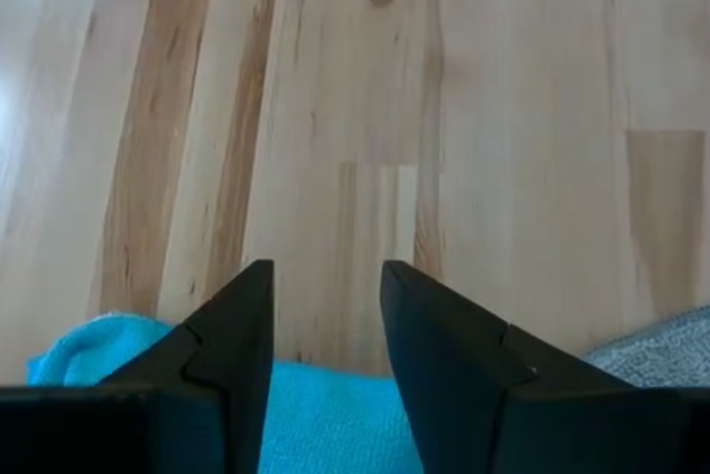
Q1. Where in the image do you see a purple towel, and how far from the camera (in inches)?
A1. Not in view.

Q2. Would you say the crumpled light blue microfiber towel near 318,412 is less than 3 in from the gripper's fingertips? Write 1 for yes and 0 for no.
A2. 0

